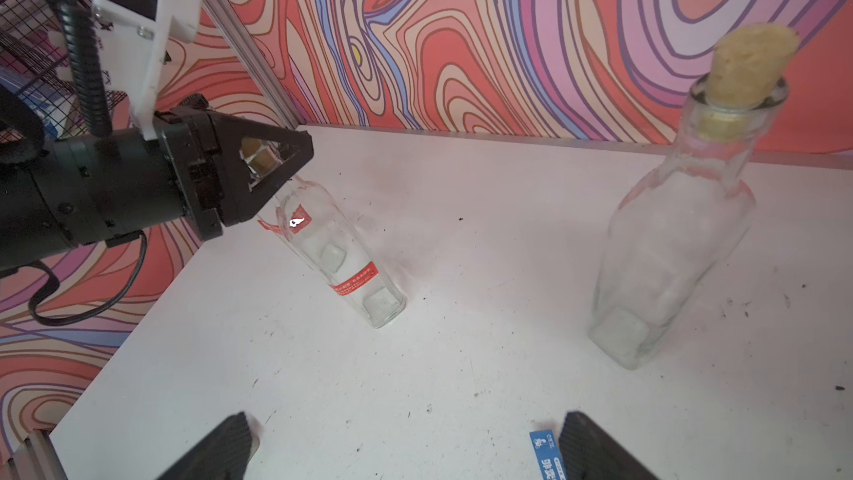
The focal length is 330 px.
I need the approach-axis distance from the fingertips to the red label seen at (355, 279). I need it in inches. 9.4 inches
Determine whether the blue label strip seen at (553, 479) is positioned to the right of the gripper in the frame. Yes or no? yes
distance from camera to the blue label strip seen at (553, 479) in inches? 11.4 inches
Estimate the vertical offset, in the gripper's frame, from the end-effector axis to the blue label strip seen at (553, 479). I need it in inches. 8.5 inches down
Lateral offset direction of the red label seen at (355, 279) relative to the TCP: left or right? left
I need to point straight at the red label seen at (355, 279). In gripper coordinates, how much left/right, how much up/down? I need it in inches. 2.3 inches left / 4.0 inches down
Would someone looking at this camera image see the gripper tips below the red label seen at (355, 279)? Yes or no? yes
